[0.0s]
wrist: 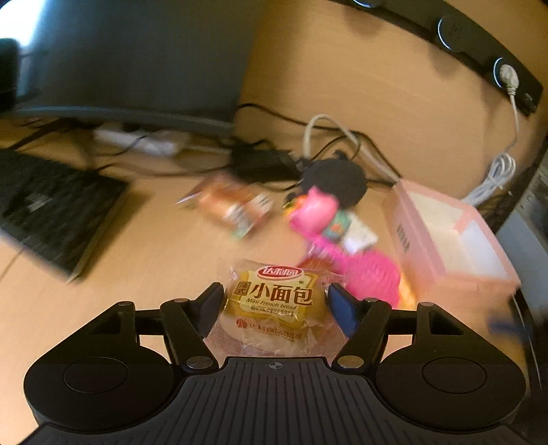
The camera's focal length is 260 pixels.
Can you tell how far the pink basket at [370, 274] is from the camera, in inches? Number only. 10.1
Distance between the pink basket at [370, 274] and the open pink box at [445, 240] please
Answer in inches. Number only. 10.5
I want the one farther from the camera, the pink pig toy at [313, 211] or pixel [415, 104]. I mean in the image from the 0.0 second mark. pixel [415, 104]
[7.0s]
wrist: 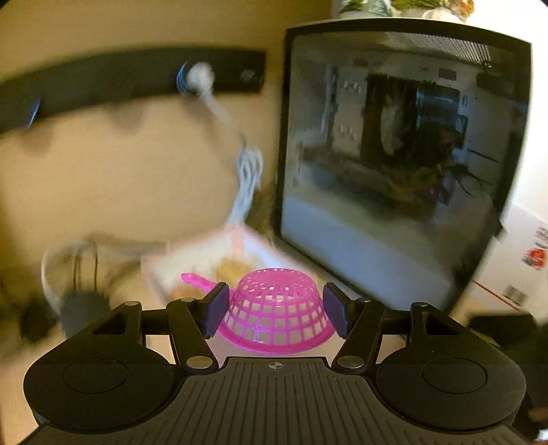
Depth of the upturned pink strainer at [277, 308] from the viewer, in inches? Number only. 4.8
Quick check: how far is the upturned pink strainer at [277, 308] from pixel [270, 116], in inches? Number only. 17.4
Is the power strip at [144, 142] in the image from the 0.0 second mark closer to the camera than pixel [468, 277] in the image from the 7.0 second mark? no
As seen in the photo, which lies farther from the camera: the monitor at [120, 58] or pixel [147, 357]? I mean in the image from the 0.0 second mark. monitor at [120, 58]
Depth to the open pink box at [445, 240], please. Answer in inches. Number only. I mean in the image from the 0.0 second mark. 16.1
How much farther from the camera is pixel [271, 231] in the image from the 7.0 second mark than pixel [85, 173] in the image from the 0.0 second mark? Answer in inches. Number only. 13.0
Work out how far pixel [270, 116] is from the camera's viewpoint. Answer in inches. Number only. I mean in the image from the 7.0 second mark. 18.8
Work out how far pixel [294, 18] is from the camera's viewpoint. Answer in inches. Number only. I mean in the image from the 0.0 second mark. 11.3
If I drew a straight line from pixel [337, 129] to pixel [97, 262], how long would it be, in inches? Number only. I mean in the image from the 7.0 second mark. 17.3
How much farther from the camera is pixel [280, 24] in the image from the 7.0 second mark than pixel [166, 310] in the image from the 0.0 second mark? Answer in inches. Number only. 11.6
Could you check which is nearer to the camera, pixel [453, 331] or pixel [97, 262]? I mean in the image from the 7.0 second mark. pixel [453, 331]
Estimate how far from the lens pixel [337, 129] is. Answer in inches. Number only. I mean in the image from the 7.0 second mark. 14.1
